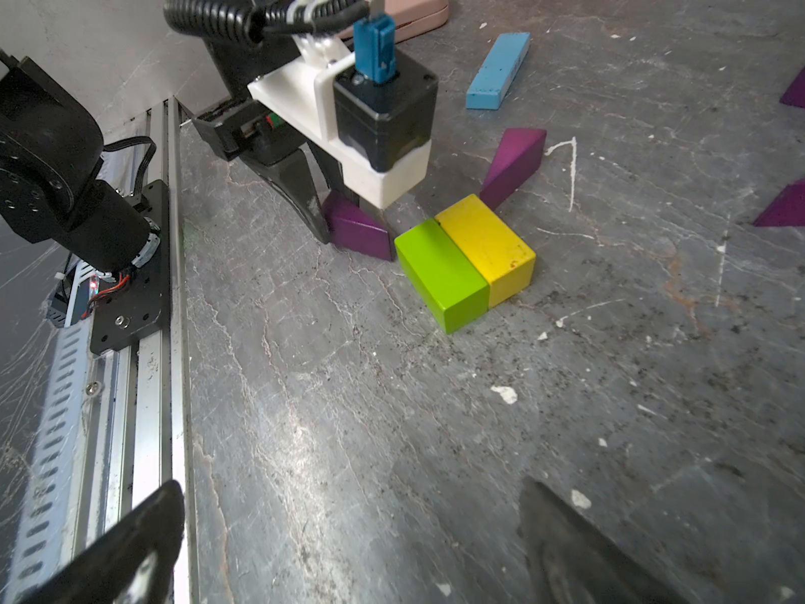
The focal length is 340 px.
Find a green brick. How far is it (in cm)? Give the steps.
Pixel: (451, 286)
Endpoints: (412, 228), (474, 319)
Size in the image = sqrt((474 - 412)^2 + (319 - 228)^2) = 110 px
True size: about 6.5 cm
Distance = focal length * true size / size in the image = 340 * 6.5 / 110 = 20.1 cm
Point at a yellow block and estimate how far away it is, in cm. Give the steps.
Pixel: (498, 252)
Endpoints: (463, 199), (518, 291)
Size in the image = sqrt((518 - 463)^2 + (291 - 199)^2) = 107 px
True size: about 6.4 cm
Distance = focal length * true size / size in the image = 340 * 6.4 / 107 = 20.3 cm
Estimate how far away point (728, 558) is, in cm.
13.1
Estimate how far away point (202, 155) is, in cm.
40.9
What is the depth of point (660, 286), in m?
0.186
